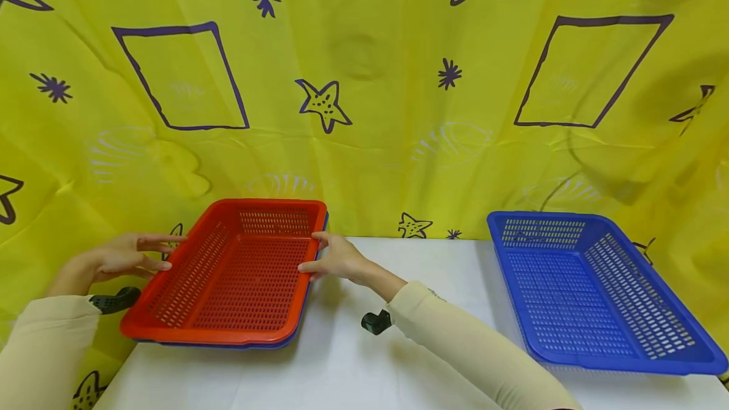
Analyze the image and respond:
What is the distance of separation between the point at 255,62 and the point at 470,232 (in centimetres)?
58.7

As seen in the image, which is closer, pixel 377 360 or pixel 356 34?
pixel 356 34

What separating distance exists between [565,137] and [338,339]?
576 mm

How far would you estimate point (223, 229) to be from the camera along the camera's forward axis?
690 mm

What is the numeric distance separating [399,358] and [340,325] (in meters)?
0.127

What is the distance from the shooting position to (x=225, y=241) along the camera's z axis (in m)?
0.691

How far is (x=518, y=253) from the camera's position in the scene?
0.672 m

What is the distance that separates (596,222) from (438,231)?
33.2cm

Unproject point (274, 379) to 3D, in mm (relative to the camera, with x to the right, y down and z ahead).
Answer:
(-146, 315, 483)

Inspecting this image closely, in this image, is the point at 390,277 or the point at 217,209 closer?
the point at 390,277

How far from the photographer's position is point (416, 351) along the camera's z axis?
51.9cm

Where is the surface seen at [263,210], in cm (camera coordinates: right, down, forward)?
(-23.3, 1.4, 69.2)

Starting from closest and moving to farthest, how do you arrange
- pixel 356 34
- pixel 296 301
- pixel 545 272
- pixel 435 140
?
pixel 356 34
pixel 296 301
pixel 435 140
pixel 545 272

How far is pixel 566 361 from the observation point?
40.4cm

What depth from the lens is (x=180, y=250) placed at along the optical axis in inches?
22.19

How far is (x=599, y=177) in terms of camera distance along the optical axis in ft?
1.827

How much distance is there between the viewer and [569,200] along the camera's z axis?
607mm

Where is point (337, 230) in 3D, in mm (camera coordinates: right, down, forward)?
(-67, 70, 729)

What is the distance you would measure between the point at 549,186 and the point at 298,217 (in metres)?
0.550

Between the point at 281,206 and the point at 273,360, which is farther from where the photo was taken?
the point at 281,206

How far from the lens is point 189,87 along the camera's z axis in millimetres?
485

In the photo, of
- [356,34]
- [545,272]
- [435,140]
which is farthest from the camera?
[545,272]

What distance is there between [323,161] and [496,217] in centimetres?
39.6
